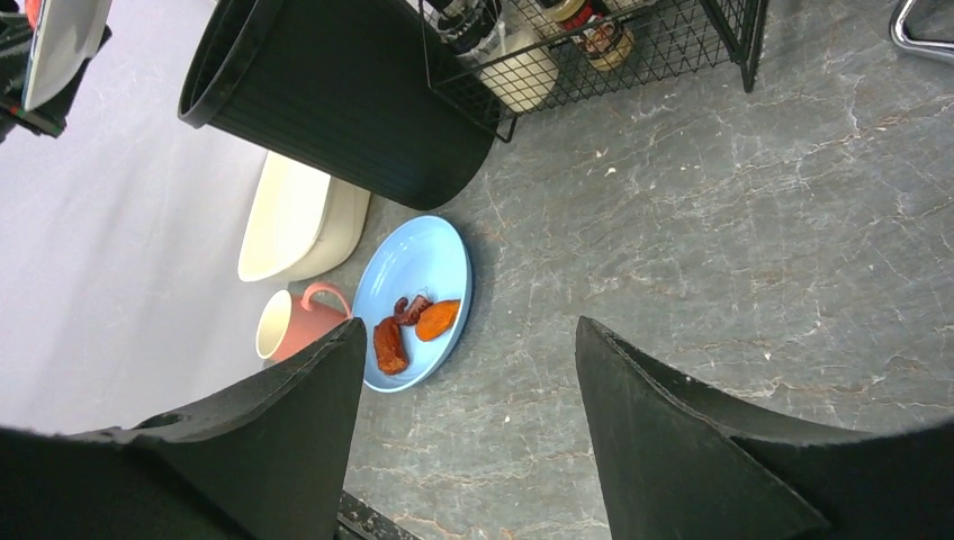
Would a sideways shift to the camera's left take the gripper toward or away from the pink mug? Toward
If the pink mug were knocked straight sideways toward the closer of the photo's left and right edges, which edge would it head for, left or right? Left
